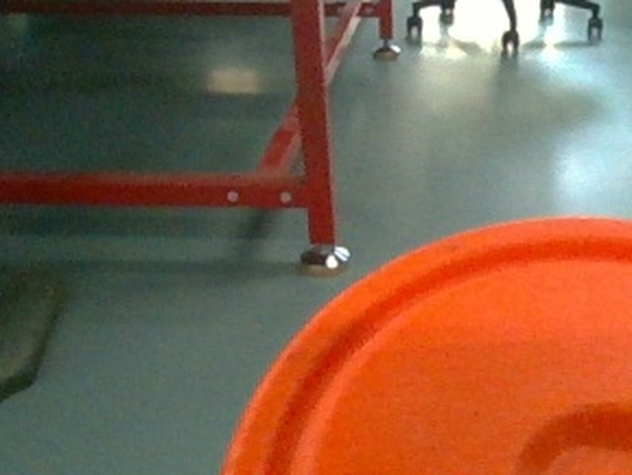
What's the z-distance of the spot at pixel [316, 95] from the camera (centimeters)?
Approx. 132.3 cm.

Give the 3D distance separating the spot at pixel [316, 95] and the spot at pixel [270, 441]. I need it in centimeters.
Approx. 127.7 cm.

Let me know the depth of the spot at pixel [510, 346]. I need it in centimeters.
Approx. 6.4 cm.

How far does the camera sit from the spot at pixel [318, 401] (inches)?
Approx. 2.5 in.

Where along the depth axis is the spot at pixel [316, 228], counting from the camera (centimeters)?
Approx. 142.3 cm.

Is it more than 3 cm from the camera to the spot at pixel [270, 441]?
Yep.

